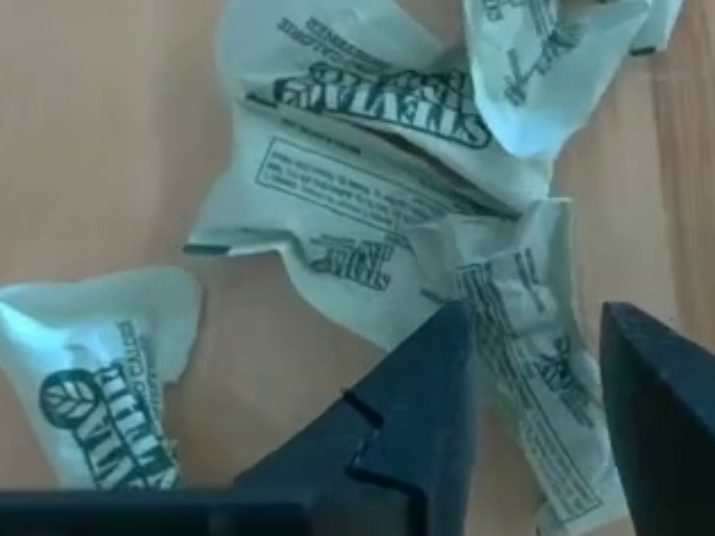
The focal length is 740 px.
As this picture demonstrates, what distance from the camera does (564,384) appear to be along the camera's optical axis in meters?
0.111

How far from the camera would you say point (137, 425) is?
0.112 m

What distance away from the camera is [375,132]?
111 mm

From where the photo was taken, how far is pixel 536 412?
11.0 cm

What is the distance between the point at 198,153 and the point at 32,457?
0.053m

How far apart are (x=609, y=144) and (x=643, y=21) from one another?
0.022 m

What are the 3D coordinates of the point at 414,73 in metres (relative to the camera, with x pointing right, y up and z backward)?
(0.009, 0.030, -0.112)

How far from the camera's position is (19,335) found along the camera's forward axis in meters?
0.116

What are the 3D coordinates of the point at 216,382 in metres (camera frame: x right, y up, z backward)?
(-0.021, -0.018, -0.122)

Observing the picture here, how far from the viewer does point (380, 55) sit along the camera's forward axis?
0.369ft

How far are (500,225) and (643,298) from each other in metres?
0.027

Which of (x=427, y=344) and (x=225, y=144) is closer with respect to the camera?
(x=427, y=344)

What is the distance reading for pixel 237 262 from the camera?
12.4 centimetres

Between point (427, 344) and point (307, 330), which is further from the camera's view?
point (307, 330)

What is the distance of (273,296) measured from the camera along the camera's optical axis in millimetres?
122

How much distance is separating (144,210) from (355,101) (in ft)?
0.132

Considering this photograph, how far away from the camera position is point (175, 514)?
37mm

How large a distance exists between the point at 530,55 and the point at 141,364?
2.92 inches

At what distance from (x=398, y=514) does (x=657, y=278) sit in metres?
0.080

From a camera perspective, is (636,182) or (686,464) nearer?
(686,464)

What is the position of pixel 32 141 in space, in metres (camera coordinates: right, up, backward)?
(-0.052, 0.021, -0.131)
